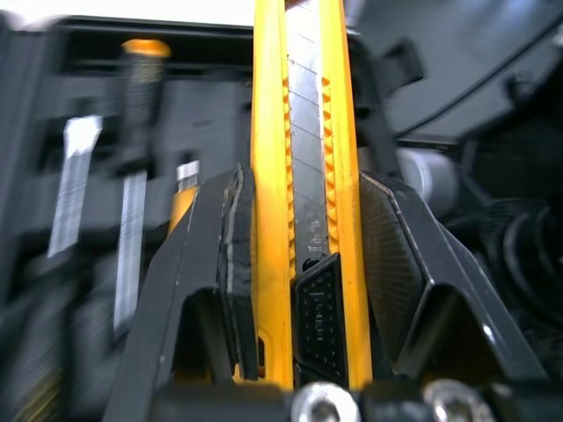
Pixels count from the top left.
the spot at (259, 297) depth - 80 millimetres
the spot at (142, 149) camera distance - 173 millimetres
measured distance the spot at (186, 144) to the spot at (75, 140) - 51 millimetres
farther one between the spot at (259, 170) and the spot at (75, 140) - The spot at (75, 140)
